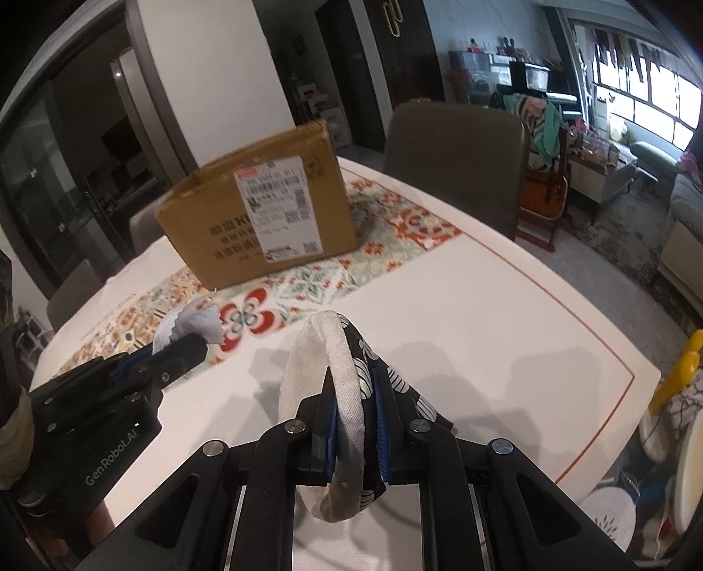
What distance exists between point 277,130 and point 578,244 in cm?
182.4

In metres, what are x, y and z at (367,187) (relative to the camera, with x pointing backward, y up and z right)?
(-0.456, 0.207, 0.022)

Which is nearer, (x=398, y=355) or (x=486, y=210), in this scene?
(x=398, y=355)

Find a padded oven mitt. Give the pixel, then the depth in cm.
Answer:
(347, 350), 10.8 cm

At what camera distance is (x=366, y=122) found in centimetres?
266.2

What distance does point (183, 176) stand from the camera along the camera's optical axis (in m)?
1.213

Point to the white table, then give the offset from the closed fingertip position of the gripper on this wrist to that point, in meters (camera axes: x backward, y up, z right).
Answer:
(504,316), offset (-0.093, 0.024, 0.136)

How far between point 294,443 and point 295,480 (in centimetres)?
1.1

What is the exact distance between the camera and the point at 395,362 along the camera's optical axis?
8.72 inches

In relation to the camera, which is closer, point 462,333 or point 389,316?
point 462,333

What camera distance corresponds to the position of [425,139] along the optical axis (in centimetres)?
44.2

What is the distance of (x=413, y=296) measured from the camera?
0.868 ft

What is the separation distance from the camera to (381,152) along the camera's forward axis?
274.2cm

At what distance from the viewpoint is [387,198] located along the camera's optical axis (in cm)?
41.2

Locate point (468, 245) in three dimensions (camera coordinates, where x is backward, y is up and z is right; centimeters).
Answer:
(-29.5, 6.7, 13.3)

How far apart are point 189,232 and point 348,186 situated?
0.306m

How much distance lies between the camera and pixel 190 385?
251 mm

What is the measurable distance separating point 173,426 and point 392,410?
26.6 centimetres

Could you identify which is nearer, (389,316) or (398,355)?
(398,355)
